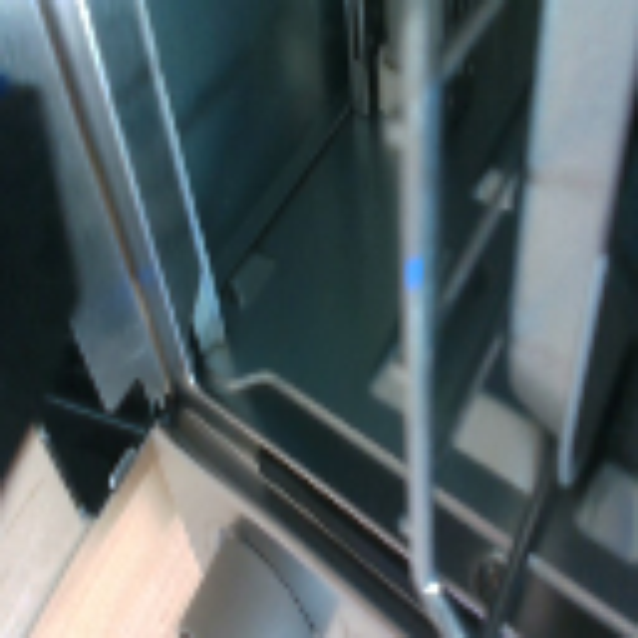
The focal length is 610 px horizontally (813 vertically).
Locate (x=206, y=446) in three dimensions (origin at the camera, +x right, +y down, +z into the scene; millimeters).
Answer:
(-27, 23, 148)

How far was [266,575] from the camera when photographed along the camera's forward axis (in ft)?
0.48

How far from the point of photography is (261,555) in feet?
0.48

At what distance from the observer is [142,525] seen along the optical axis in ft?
0.66

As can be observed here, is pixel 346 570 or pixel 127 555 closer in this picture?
pixel 346 570

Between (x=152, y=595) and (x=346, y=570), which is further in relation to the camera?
(x=152, y=595)

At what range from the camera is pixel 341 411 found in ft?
0.44

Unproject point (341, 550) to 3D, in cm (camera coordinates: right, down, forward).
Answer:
(0.4, 3.6, 12.9)

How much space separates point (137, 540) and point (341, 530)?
0.327 ft

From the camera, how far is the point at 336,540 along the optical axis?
13.0 centimetres

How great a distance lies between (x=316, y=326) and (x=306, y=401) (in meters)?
0.01

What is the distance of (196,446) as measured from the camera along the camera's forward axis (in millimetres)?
149

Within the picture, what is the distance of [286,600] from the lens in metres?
0.14

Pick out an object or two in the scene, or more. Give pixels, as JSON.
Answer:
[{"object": "oven", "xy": [326, 226]}]

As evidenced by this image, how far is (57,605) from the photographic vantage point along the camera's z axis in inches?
7.03

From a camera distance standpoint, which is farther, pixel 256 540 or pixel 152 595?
pixel 152 595

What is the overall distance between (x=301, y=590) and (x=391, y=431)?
36mm
